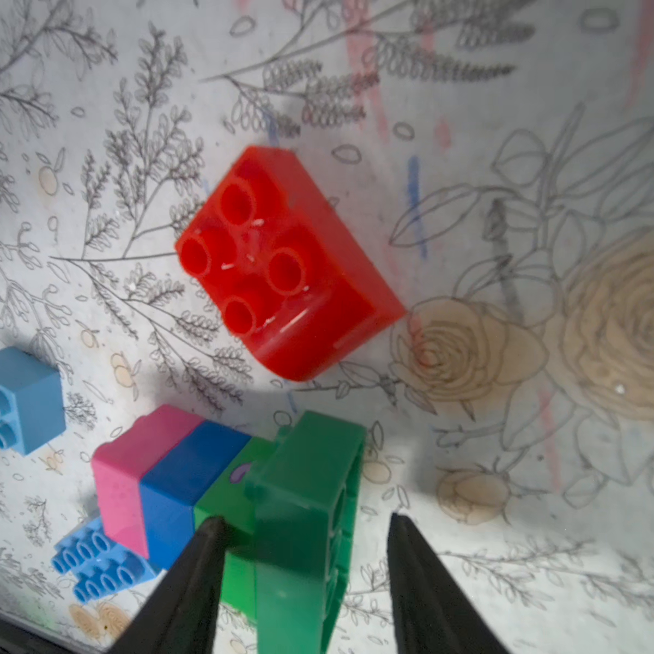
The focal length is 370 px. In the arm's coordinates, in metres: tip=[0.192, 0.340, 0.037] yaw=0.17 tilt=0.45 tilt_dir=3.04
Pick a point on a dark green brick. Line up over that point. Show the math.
Dark green brick: pixel (309, 498)
Where the gripper would land: (307, 536)
Offset right in the image ≈ 0.002 m
Offset up in the image ≈ 0.016 m
Image right, in the arm's axes = (cos(yaw), sin(yaw)) = (cos(0.17), sin(0.17)) = (0.986, 0.169)
Image up, in the arm's axes = (-sin(yaw), cos(yaw)) = (-0.169, 0.986)
Move = offset right · image right + offset up · image up = 0.002 · (0.986, 0.169) + 0.016 · (-0.169, 0.986) = (-0.001, 0.016) m
New position = tip + move = (0.192, 0.340) + (-0.001, 0.016) = (0.191, 0.356) m
Length of the move = √((-0.001)² + 0.016²) = 0.016 m
Lined up before moving (within 0.02 m)? 0.016 < 0.02, so yes
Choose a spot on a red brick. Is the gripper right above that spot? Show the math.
Red brick: pixel (279, 260)
Where the gripper would land: (307, 536)
Offset right in the image ≈ -0.007 m
Offset up in the image ≈ 0.067 m
Image right, in the arm's axes = (cos(yaw), sin(yaw)) = (cos(0.17), sin(0.17)) = (0.986, 0.169)
Image up, in the arm's axes = (-sin(yaw), cos(yaw)) = (-0.169, 0.986)
Move = offset right · image right + offset up · image up = -0.007 · (0.986, 0.169) + 0.067 · (-0.169, 0.986) = (-0.018, 0.065) m
New position = tip + move = (0.192, 0.340) + (-0.018, 0.065) = (0.174, 0.405) m
Length of the move = √((-0.018)² + 0.065²) = 0.067 m
Lined up (within 0.02 m)? 0.067 ≥ 0.02, so no
